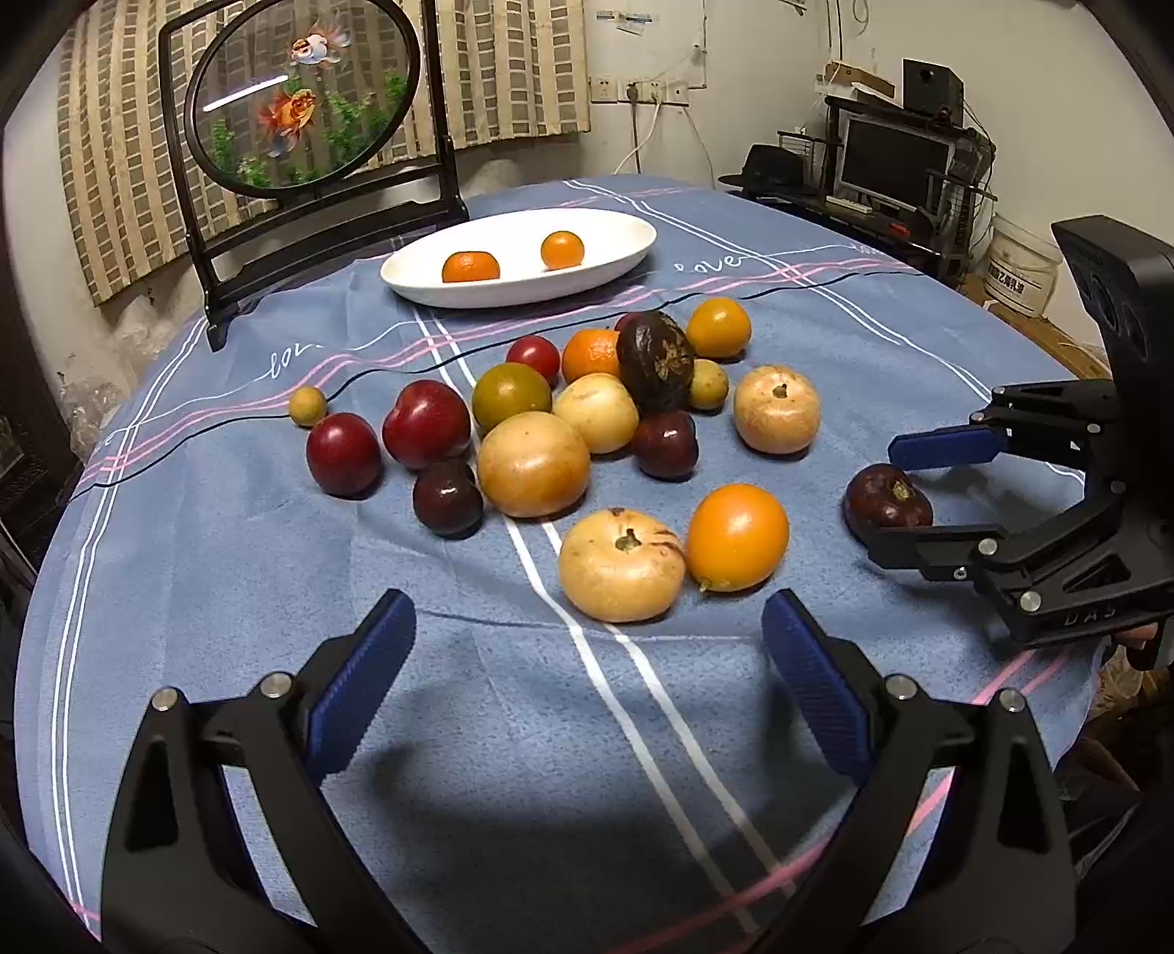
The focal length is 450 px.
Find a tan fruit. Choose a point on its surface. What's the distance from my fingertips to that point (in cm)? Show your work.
Where the fingertips would meet: pixel (586, 582), depth ≈ 13.1 cm
Tan fruit: pixel (621, 563), depth ≈ 13.5 cm
Ahead = object depth − fingertip depth = 13.5 − 13.1 = 0.4 cm
Right of the fingertips ≈ 1.1 cm
Down from the fingertips ≈ -0.5 cm
Distance = √(ahead² + right² + down²) = √(0.4² + 1.1² + (-0.5)²) = 1.3 cm
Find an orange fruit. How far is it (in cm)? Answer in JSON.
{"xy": [737, 537], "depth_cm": 13.9}
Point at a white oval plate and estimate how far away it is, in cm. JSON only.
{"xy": [632, 227], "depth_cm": 41.0}
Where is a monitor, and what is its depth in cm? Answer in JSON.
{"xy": [891, 158], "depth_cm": 98.3}
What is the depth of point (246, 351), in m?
0.34
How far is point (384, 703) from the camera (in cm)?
12.1
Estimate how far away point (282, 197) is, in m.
0.38
